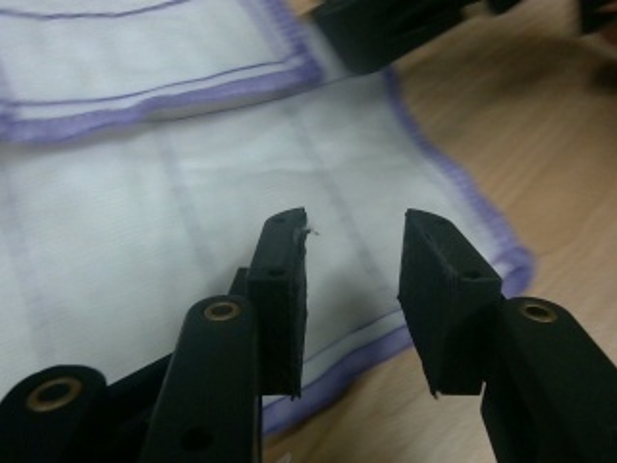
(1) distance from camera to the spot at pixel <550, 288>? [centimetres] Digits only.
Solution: 13.0
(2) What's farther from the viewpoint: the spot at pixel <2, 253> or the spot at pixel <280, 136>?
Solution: spot at pixel <280, 136>
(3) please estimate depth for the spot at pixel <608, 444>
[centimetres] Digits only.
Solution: 4.5
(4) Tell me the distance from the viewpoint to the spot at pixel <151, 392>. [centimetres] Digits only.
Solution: 6.4
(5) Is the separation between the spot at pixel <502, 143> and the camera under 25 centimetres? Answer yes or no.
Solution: yes
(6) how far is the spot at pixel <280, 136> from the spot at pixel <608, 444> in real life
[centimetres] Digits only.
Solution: 13.0
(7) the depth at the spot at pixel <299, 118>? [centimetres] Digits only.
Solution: 15.8
